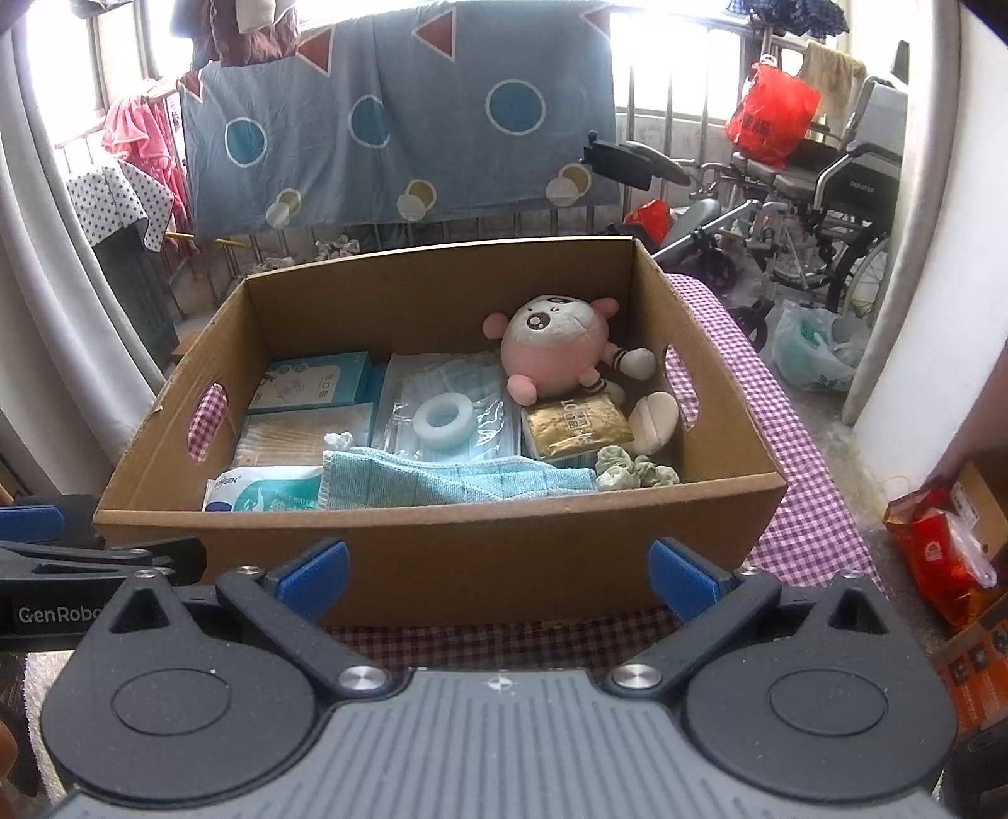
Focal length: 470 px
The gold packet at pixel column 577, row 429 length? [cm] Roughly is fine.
8
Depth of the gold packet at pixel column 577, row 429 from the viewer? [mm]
348
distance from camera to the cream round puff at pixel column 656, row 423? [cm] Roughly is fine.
35
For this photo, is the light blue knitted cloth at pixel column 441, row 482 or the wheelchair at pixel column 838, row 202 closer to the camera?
light blue knitted cloth
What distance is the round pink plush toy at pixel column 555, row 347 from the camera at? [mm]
369
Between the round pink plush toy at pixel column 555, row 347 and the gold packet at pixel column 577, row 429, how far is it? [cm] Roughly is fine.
7
